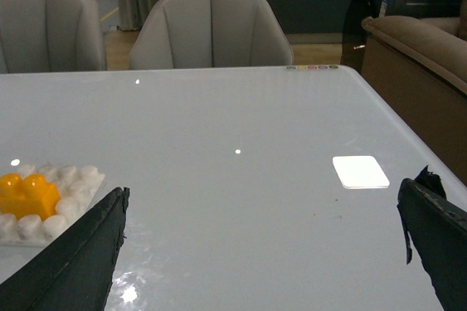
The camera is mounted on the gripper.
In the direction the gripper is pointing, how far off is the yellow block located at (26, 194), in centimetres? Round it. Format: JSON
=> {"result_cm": 21}
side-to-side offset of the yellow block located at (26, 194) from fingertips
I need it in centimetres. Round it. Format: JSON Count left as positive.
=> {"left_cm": 24}
